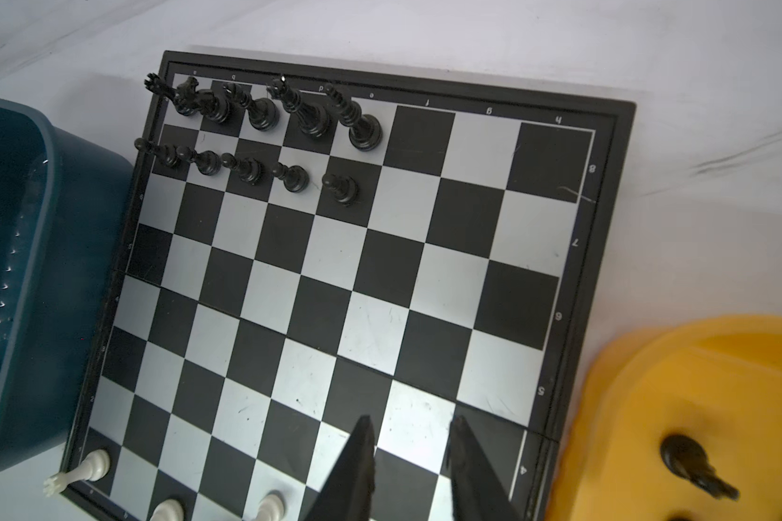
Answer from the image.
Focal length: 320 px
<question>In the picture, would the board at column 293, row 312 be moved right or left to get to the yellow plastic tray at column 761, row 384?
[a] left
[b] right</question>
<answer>[b] right</answer>
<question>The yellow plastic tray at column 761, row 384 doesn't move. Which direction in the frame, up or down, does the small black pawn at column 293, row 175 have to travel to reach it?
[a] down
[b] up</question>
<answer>[a] down</answer>
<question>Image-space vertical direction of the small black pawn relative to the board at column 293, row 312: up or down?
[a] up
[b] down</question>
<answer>[a] up</answer>
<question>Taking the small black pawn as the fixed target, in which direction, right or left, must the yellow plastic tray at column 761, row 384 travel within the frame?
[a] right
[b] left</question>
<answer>[b] left</answer>
